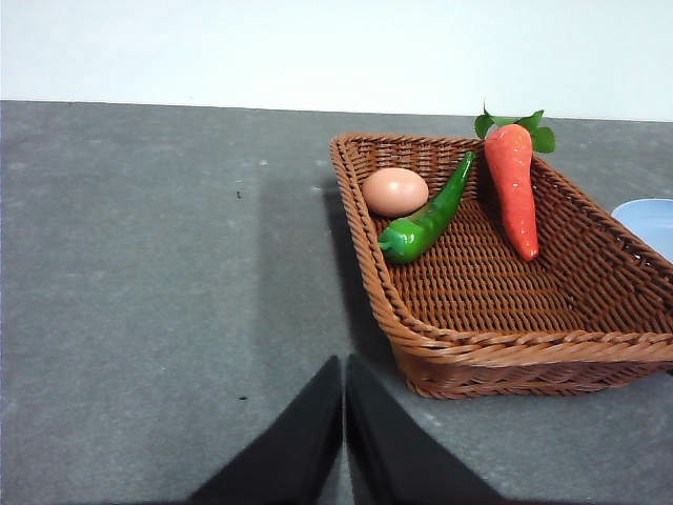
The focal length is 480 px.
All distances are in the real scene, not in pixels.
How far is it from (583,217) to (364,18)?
458 mm

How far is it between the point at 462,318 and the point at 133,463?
0.689 feet

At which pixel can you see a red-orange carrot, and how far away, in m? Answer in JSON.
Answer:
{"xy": [511, 184], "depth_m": 0.413}

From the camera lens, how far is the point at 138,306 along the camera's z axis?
1.051ft

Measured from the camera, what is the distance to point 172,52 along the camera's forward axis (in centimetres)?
65.0

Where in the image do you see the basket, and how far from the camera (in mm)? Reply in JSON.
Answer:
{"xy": [505, 347], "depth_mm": 220}

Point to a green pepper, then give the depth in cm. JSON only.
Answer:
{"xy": [426, 221], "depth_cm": 36.7}

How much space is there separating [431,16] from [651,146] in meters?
0.388

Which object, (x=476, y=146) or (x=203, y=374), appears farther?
(x=476, y=146)

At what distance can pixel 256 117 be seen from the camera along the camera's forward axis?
677mm

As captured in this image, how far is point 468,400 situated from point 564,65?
681 mm

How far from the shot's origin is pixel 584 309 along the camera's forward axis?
0.334m

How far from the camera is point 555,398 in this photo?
287mm

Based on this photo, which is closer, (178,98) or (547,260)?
(547,260)

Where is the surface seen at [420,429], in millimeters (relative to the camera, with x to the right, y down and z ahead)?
(13, 31, 85)

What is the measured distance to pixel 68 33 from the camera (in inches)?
24.24

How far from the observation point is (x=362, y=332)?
1.042 ft

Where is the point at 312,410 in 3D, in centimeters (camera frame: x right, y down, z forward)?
(-0.6, 3.0, 9.1)

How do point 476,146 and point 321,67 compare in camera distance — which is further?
point 321,67

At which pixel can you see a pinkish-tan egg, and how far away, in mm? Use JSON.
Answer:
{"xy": [395, 192], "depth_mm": 409}

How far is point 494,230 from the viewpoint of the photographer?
429 millimetres
